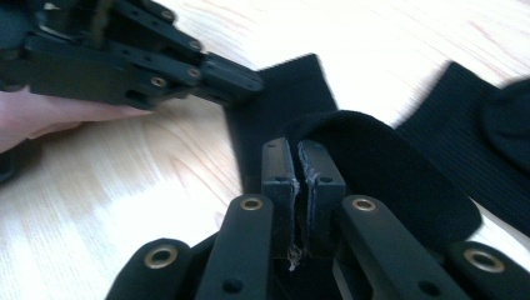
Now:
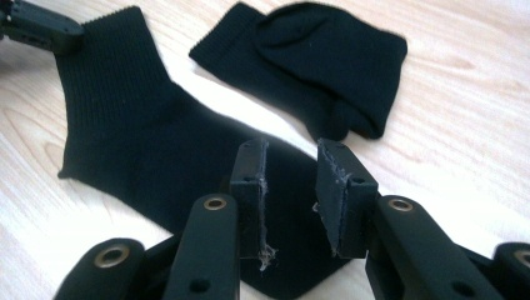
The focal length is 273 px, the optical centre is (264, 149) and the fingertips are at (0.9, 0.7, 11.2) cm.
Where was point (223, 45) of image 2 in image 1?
[434, 122]
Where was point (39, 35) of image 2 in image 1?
[224, 93]
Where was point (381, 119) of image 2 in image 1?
out of view
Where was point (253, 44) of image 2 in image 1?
[480, 128]
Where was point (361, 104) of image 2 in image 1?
out of view
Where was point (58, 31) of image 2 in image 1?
[242, 88]
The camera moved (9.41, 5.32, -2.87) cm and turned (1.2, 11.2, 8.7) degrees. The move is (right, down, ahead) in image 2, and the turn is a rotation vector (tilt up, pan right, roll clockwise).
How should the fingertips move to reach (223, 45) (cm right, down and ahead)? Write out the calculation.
In image 1: (434, 122)
Lens distortion: small
Without the rotation = (434, 122) rotated by (-1.2, -11.2, -8.7) degrees = (362, 111)
Shift in x = 362 - 223 = 139 px
Pixels from centre = 362 - 264 = 98 px
Depth = (focal length * move right - pixels from centre * move ahead) / shift = (273 * 9.41 - 98 * (-2.87)) / 139 = (2568.93 - (-281.26)) / 139 = 2850.19 / 139 = 20.5 cm
Right of the camera = (x - centre x) * depth / focal length = (223 - 264) * 20.5 / 273 = -3.1 cm
Down from the camera = (y - centre y) * depth / focal length = (45 - 149) * 20.5 / 273 = -7.8 cm
Offset = (right, down, depth) - fingertips = (-3.1, -7.8, 20.5) - (0.9, 0.7, 11.2) = (-4.0, -8.5, 9.3) cm
Between the fingers? no
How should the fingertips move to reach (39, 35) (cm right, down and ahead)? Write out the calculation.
In image 1: (224, 93)
Lens distortion: small
Without the rotation = (224, 93) rotated by (-1.2, -11.2, -8.7) degrees = (159, 107)
Shift in x = 159 - 39 = 120 px
Pixels from centre = 159 - 264 = -105 px
Depth = (focal length * move right - pixels from centre * move ahead) / shift = (273 * 9.41 - (-105) * (-2.87)) / 120 = (2568.93 - 301.35) / 120 = 2267.58 / 120 = 18.9 cm
Right of the camera ≈ -15.8 cm
Down from the camera ≈ -8.0 cm
Offset = (right, down, depth) - fingertips = (-15.8, -8.0, 18.9) - (0.9, 0.7, 11.2) = (-16.7, -8.7, 7.7) cm
Between the fingers? no
